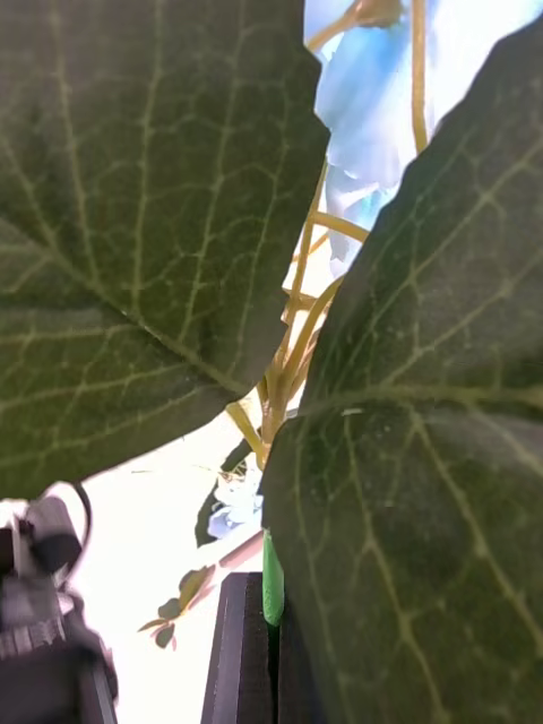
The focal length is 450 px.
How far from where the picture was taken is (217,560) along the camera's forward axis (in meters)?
0.623

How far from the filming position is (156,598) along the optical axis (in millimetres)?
654

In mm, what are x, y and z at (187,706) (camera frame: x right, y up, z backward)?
(-81, -353, -452)

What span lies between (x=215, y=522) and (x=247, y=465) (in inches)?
3.74

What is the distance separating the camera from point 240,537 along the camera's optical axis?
2.036 ft

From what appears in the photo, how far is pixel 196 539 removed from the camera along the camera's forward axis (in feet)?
2.059

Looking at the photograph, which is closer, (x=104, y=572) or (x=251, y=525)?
(x=251, y=525)

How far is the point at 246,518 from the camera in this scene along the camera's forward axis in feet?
2.052

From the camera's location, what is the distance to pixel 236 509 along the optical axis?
625 mm

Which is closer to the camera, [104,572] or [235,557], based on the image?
[235,557]

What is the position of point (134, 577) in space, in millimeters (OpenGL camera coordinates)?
(-223, -362, -748)

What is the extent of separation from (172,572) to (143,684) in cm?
18.6

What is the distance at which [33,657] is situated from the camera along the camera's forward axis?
0.216 metres

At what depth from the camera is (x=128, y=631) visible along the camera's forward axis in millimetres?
621

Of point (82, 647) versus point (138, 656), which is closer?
point (82, 647)

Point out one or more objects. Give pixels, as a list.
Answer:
- bloom (375, 113)

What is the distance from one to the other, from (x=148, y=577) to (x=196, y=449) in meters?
0.236

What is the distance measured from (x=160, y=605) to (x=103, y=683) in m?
0.454
